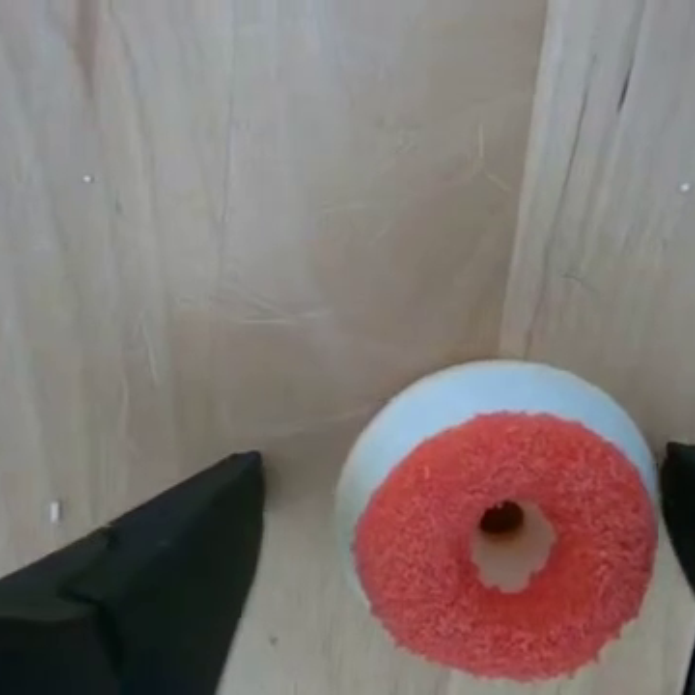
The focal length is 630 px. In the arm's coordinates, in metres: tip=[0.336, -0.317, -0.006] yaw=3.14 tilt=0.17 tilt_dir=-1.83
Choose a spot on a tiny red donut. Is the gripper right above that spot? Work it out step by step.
Tiny red donut: pixel (522, 636)
Where the gripper would land: (458, 462)
Error right in the picture: about 0.007 m
Error up in the picture: about -0.019 m
Picture right, in the arm's axes = (cos(yaw), sin(yaw)) = (cos(3.14), sin(3.14)) = (-1.000, 0.002)
Picture up, in the arm's axes = (-sin(yaw), cos(yaw)) = (-0.002, -1.000)
Move = error right * picture right + error up * picture up = 0.007 * (-1.000, 0.002) + (-0.019) * (-0.002, -1.000) = (-0.007, 0.019) m
Goal = tip + move = (0.336, -0.317) + (-0.007, 0.019) = (0.329, -0.298) m
Length of the move = sqrt((-0.007)^2 + 0.019^2) = 0.02025 m
Lined up (within 0.02 m)? 0.02025 >= 0.02, so no
